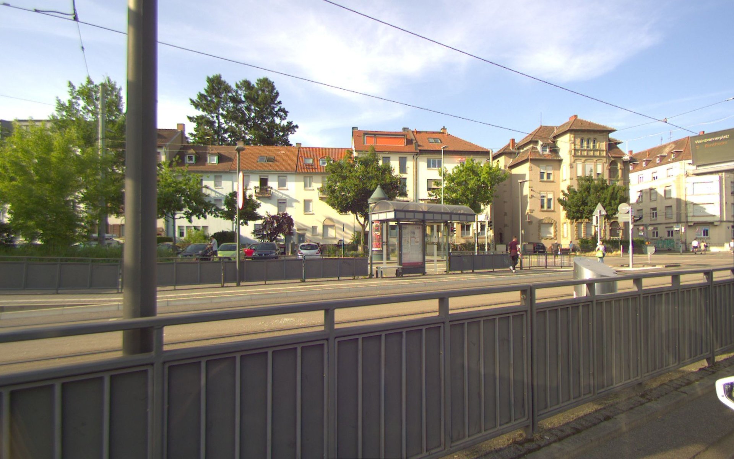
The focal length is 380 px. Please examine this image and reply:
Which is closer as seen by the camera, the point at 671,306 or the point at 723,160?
the point at 671,306

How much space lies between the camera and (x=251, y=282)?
12857 mm

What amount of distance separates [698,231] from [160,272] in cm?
7737

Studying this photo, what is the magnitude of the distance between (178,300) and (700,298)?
9.85 meters

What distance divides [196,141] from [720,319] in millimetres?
62851

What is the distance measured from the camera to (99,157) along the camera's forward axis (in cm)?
2130

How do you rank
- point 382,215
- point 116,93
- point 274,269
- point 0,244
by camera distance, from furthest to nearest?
point 0,244
point 382,215
point 274,269
point 116,93

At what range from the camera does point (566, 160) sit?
1968 inches

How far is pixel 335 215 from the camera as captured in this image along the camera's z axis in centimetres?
4860

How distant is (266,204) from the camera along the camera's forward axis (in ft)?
156

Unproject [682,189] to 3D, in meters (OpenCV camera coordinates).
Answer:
(50.98, -6.68, 61.32)

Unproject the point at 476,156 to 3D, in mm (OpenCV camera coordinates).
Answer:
(14318, -9787, 50732)

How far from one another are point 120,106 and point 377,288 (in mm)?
10725

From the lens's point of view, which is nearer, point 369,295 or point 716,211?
point 369,295

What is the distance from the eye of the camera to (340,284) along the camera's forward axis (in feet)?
38.6

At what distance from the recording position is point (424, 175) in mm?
49813

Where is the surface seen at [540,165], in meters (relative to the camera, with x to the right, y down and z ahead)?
(23.53, -8.89, 51.77)

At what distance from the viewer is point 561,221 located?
51424 mm

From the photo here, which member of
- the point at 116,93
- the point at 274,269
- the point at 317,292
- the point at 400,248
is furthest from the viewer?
the point at 400,248

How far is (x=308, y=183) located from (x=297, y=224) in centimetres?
529

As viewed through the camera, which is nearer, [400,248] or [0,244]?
[400,248]

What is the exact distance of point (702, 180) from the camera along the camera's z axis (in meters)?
60.0

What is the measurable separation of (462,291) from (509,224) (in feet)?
159
